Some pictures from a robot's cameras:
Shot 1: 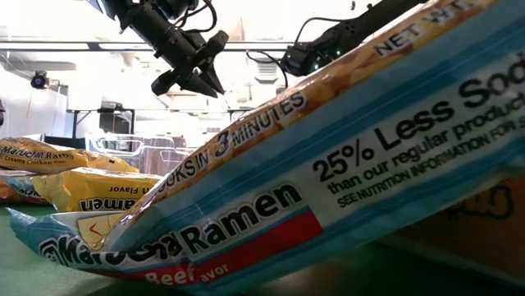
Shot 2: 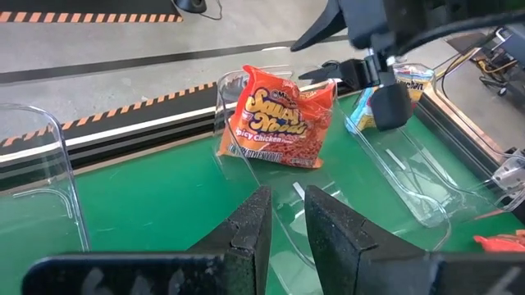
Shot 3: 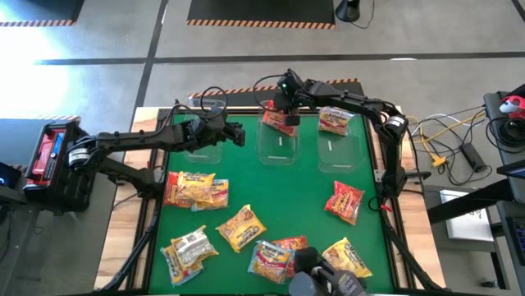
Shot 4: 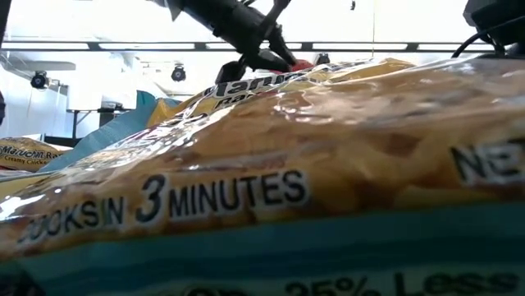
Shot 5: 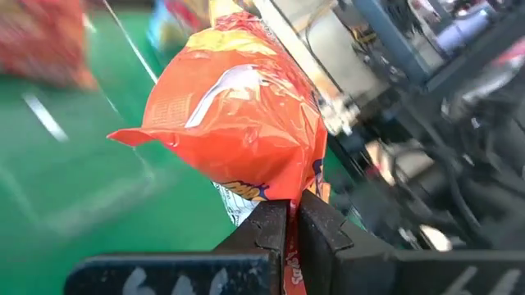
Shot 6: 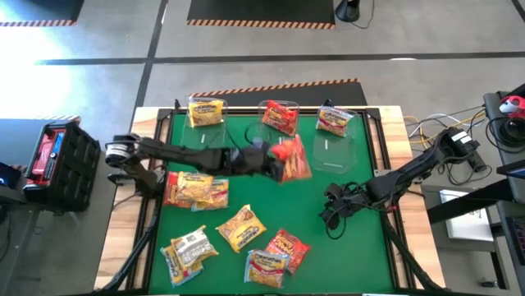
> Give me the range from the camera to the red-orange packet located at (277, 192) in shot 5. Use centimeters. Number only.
9.1
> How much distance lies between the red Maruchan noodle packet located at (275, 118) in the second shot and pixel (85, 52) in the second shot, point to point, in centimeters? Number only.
161.5
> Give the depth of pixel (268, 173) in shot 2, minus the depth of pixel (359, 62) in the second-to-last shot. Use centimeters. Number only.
-301.7
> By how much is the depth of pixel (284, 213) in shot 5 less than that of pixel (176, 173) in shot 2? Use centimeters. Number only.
24.0
